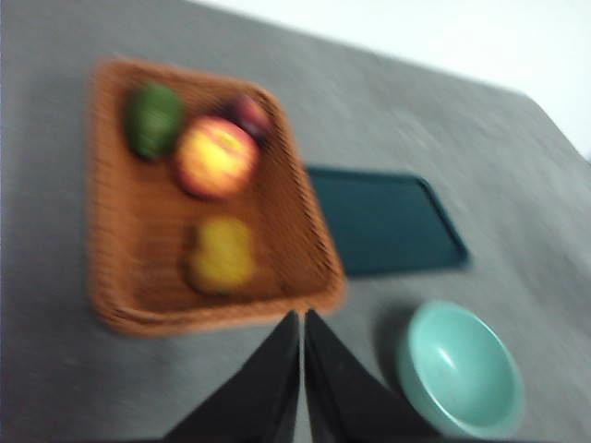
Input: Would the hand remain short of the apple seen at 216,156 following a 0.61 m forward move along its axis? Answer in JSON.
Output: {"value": false}
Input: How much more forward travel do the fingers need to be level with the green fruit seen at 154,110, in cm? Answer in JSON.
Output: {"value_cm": 29.6}
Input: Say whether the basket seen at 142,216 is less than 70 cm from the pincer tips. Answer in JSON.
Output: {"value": true}
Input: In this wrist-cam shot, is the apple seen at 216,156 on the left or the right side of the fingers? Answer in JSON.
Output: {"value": "left"}
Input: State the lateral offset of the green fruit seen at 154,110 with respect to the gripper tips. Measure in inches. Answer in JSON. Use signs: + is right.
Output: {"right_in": -5.4}
